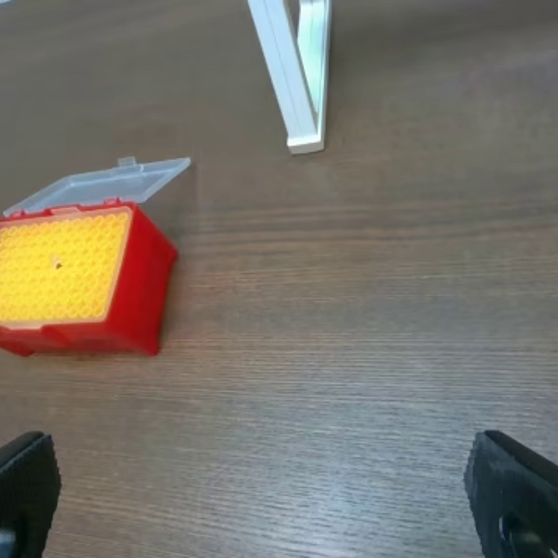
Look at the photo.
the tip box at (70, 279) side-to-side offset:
12.1 centimeters to the left
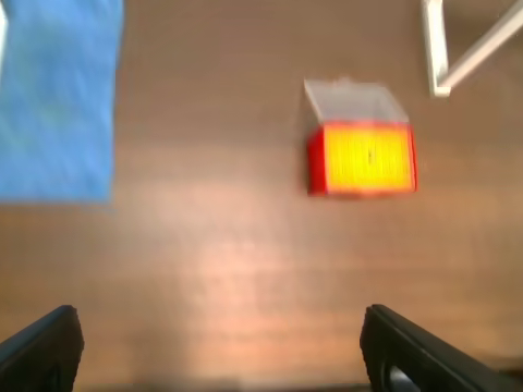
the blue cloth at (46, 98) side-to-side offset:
23.7 centimeters to the left
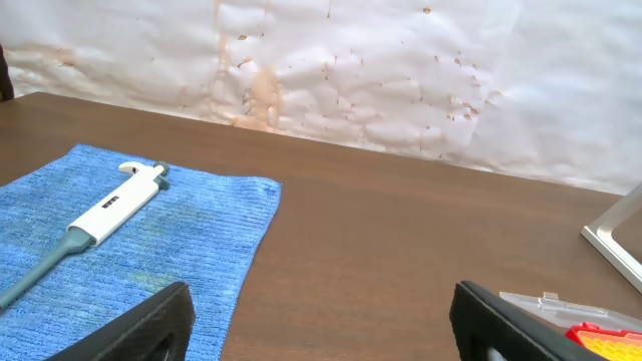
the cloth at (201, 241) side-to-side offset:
13.1 centimeters to the left
